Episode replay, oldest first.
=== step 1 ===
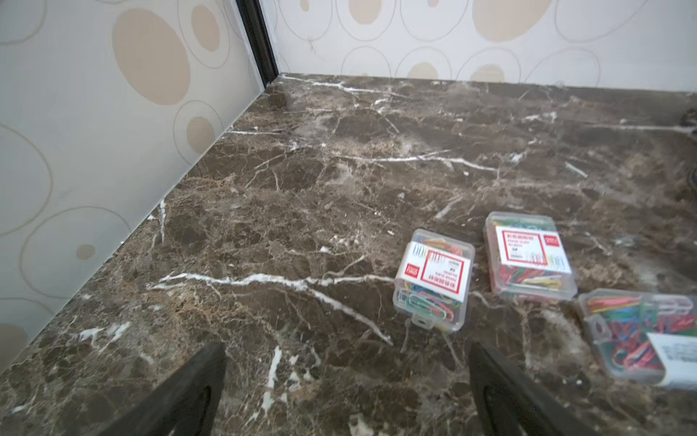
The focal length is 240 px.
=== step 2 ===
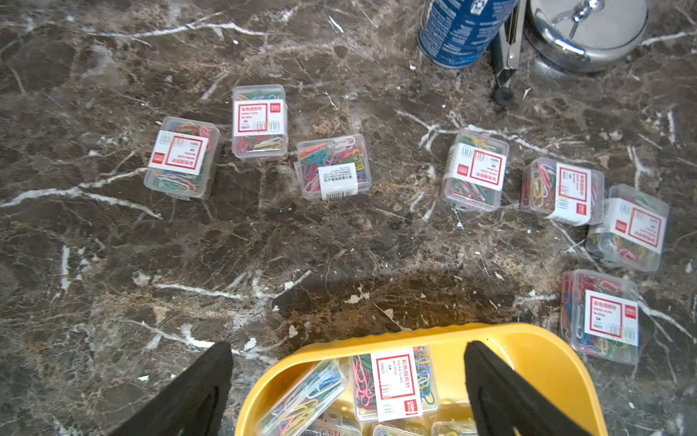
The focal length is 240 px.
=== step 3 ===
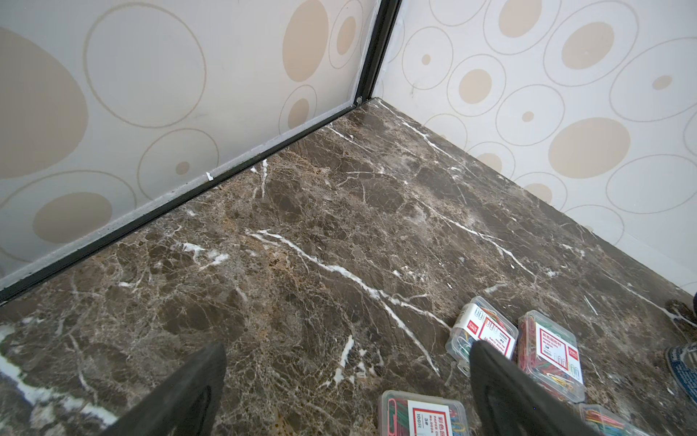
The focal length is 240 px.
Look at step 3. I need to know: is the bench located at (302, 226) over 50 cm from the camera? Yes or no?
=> No
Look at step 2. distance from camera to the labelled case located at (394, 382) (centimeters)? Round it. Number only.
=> 20
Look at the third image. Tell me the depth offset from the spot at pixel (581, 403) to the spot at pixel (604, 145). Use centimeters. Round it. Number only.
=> 18
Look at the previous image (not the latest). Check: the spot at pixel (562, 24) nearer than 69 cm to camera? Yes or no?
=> Yes
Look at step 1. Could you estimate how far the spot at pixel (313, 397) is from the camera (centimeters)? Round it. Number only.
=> 17
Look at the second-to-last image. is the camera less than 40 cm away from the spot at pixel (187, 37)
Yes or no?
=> Yes
